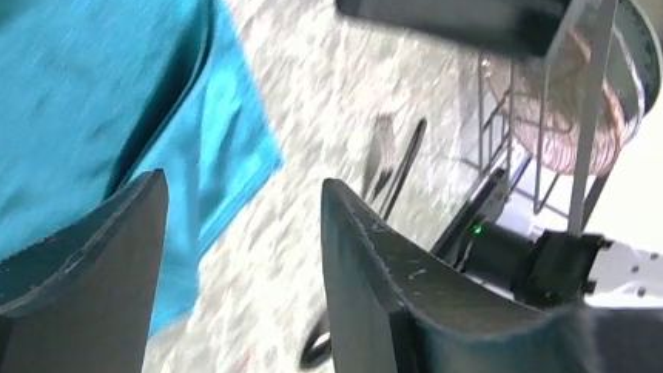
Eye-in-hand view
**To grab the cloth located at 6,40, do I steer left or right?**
Pretty sure it's left.

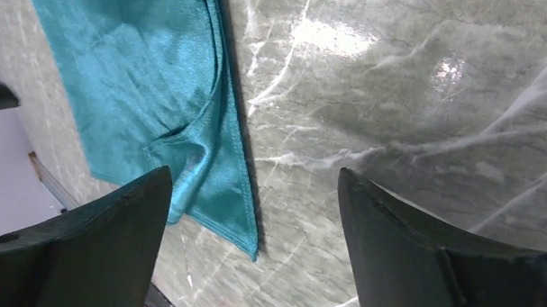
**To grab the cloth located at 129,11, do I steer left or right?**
Pretty sure it's left.

